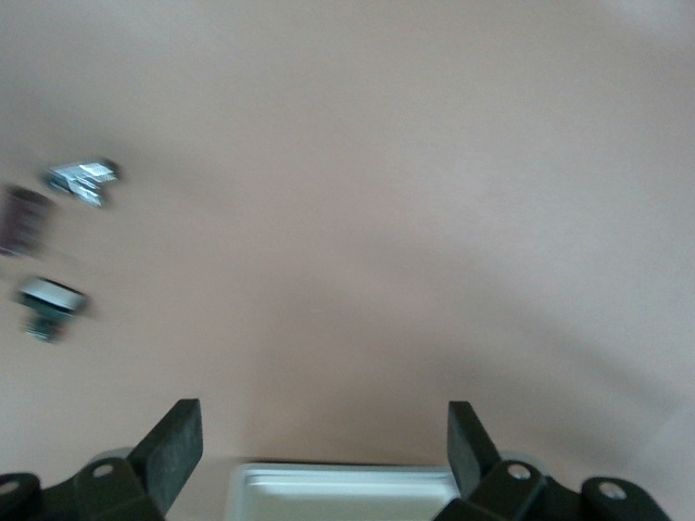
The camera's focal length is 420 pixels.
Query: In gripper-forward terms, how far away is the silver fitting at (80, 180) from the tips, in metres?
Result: 0.230 m ahead.
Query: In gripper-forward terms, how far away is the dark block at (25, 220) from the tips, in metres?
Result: 0.230 m ahead.
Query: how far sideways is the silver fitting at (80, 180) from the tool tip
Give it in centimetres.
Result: 23.8 cm to the left, more or less.
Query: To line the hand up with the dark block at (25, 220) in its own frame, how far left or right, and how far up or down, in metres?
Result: Go 0.292 m to the left and 0.083 m up.
